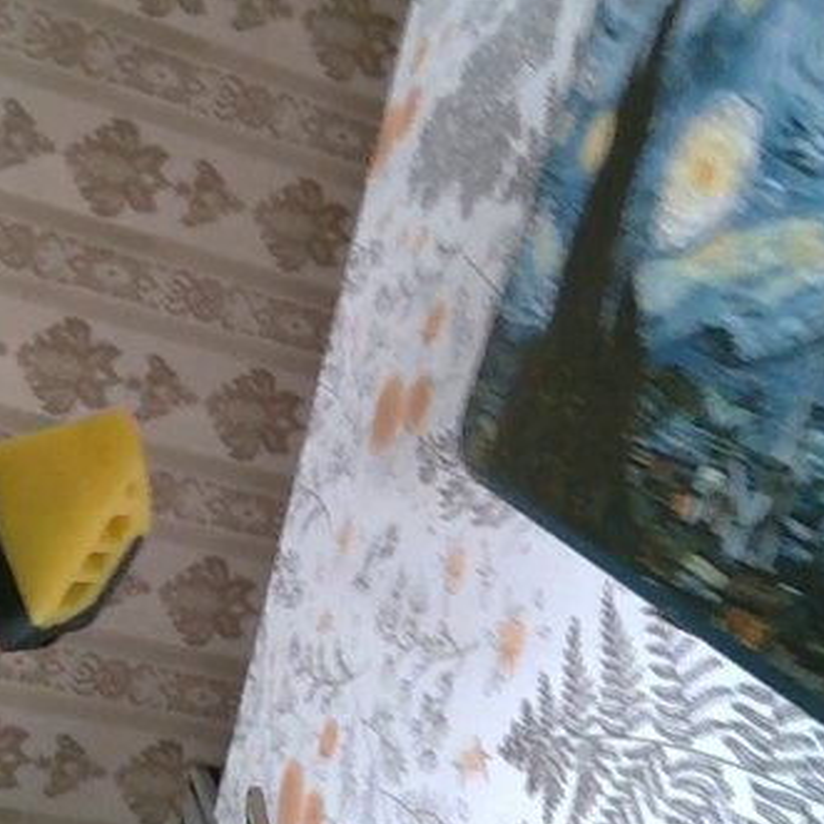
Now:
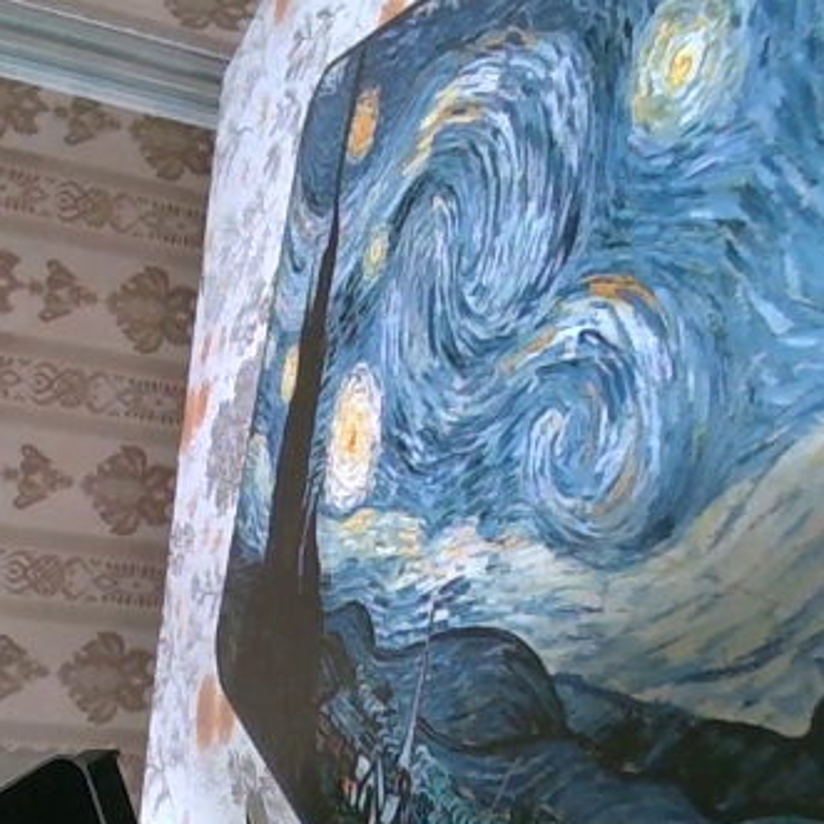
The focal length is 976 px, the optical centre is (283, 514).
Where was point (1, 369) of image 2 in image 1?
[186, 76]
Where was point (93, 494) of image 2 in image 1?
[263, 223]
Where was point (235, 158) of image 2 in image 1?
out of view
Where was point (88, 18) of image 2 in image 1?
out of view
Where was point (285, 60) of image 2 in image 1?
out of view
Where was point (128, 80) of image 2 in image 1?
out of view
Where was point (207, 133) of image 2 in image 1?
out of view
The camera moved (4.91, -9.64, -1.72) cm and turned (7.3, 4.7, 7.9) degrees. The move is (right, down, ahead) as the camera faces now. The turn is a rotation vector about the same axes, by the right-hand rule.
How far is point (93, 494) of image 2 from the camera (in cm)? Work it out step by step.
Same point in image 1: (263, 223)
Lens distortion: small
Without the rotation = (263, 223) rotated by (-7.3, -4.7, -7.9) degrees = (154, 363)
Disparity in y = 363 - 494 = -131 px
Pixels from centre = 363 - 514 = -151 px
Depth = (focal length * move down - pixels from centre * move ahead) / disparity = (976 * (-9.64) - (-151) * (-1.72)) / (-131) = (-9408.64 - 259.72) / (-131) = -9668.36 / (-131) = 73.8 cm
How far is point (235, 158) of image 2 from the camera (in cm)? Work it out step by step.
Same point in image 1: out of view, so can't triangulate
Depth: about 61.8 cm
